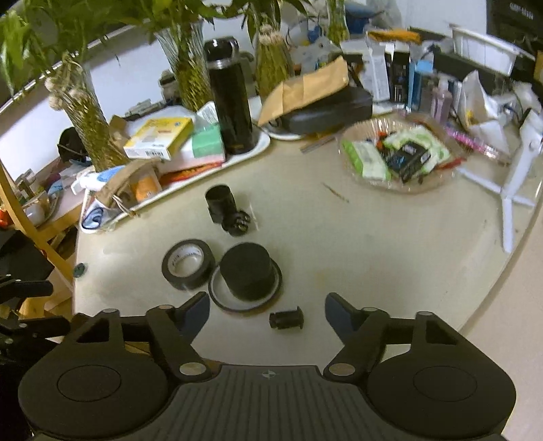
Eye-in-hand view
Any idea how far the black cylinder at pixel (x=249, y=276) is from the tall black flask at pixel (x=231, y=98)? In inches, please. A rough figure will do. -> roughly 13 inches
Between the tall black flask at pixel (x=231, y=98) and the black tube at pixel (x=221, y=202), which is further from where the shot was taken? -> The farther one is the tall black flask.
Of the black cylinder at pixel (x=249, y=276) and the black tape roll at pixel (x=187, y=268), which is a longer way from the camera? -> That would be the black tape roll.
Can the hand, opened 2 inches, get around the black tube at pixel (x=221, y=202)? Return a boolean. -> true
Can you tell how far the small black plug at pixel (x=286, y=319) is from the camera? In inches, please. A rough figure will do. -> The depth is 10 inches.
